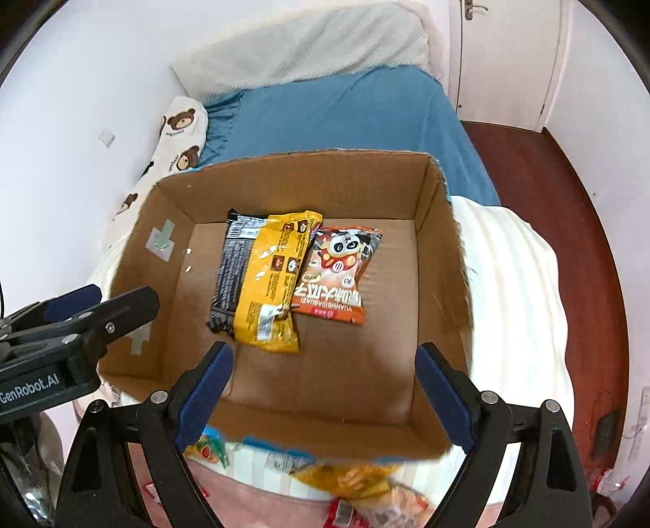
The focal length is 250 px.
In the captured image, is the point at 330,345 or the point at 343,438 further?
the point at 330,345

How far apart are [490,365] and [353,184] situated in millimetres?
250

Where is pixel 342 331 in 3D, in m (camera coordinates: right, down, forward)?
(0.020, 0.060, 0.259)

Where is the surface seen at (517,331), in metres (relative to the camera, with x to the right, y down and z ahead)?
(0.225, 0.066, 0.220)

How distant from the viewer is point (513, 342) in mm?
217

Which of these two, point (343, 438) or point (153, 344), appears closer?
point (343, 438)

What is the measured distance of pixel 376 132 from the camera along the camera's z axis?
0.83m

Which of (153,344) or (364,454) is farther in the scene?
(153,344)

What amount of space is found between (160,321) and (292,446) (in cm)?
25.2

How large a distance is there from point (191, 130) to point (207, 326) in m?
1.25

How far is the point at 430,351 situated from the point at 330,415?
0.18 metres

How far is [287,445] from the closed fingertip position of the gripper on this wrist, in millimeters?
84

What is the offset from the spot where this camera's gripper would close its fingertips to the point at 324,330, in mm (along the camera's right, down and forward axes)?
(0, 23, 133)

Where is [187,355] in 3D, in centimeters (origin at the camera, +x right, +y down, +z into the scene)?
(-17.4, 10.3, 27.4)

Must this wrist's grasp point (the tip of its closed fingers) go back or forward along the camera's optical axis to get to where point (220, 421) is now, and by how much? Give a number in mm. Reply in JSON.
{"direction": "forward", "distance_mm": 38}

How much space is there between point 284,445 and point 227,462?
0.18 metres

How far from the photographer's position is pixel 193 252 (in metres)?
0.33

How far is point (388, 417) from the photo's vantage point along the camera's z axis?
22.0cm

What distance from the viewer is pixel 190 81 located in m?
1.10

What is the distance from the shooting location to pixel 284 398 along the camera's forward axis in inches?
9.55

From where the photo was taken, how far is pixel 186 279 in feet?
1.03

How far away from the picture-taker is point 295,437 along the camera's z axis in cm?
16.1

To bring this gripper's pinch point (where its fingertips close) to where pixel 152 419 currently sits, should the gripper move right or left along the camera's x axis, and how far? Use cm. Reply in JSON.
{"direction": "left", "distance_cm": 5.5}

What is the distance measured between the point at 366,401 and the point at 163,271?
30.0 centimetres

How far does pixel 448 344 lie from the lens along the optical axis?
169mm

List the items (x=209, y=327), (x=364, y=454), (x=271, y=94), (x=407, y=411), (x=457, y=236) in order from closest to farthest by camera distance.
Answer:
(x=364, y=454) → (x=457, y=236) → (x=407, y=411) → (x=209, y=327) → (x=271, y=94)

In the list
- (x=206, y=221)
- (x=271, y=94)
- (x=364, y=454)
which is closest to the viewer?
(x=364, y=454)
